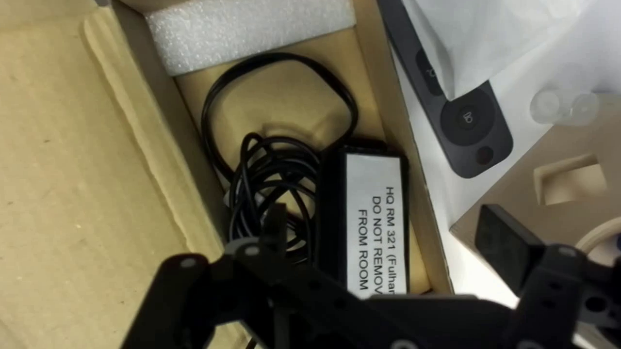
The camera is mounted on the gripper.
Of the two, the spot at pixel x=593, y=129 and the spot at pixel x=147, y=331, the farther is the spot at pixel x=593, y=129.
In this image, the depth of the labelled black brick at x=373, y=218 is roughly 0.200 m.
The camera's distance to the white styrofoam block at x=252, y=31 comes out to 0.204 m.
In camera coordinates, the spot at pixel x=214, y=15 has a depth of 0.199 m.
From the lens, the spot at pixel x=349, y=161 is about 0.199 m away.
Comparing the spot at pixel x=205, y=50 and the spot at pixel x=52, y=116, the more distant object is the spot at pixel x=205, y=50.
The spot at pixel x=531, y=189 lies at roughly 0.229 m from the camera.
